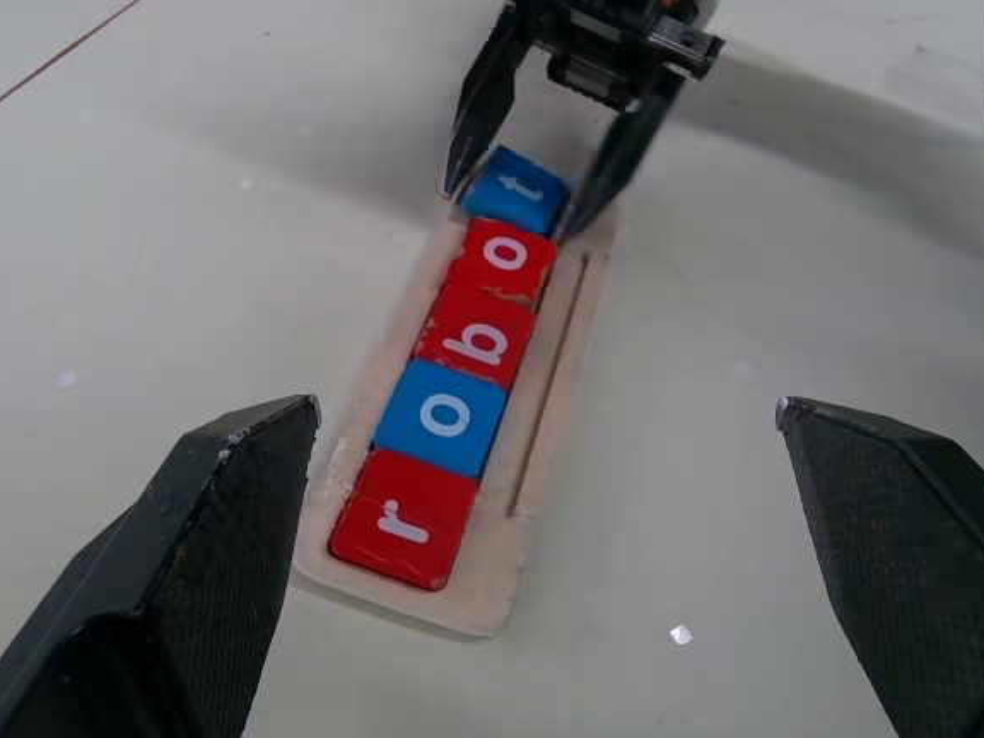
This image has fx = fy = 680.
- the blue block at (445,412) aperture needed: 3.2cm
